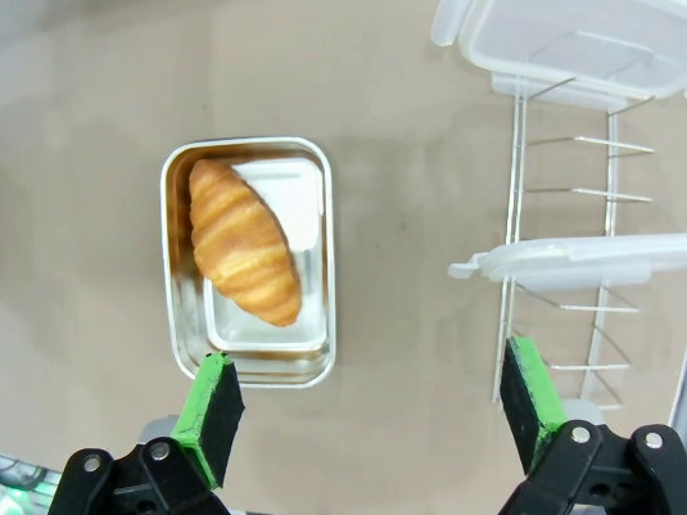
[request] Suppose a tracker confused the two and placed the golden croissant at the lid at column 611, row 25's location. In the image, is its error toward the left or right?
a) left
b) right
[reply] b
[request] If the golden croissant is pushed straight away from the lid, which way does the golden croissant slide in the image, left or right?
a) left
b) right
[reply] a
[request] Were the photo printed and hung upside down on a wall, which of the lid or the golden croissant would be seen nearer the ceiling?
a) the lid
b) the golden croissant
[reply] b
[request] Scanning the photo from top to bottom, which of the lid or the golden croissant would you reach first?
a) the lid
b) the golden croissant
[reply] a
